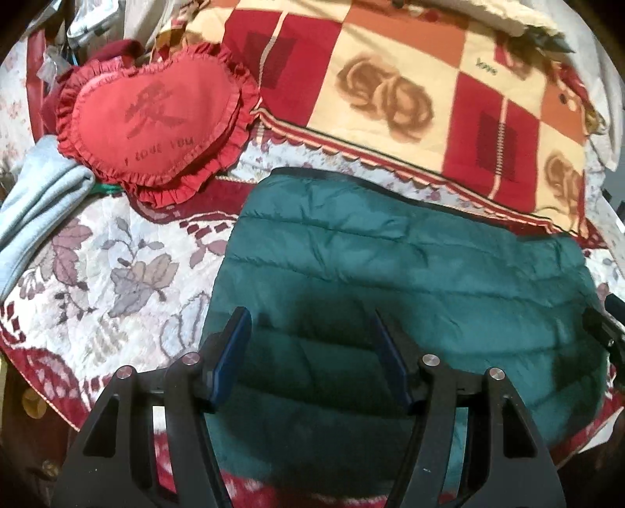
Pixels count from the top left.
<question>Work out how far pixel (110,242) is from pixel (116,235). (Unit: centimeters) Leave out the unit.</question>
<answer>1.6</answer>
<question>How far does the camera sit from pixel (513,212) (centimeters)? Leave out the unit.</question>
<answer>38.7</answer>
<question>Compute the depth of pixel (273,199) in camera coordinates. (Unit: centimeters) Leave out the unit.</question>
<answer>18.6</answer>
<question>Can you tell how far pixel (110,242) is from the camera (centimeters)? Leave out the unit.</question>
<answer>29.8</answer>
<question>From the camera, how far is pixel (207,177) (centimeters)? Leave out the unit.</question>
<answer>41.3</answer>
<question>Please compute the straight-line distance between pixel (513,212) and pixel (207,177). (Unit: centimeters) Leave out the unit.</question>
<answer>65.1</answer>
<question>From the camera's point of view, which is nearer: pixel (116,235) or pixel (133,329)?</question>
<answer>pixel (133,329)</answer>
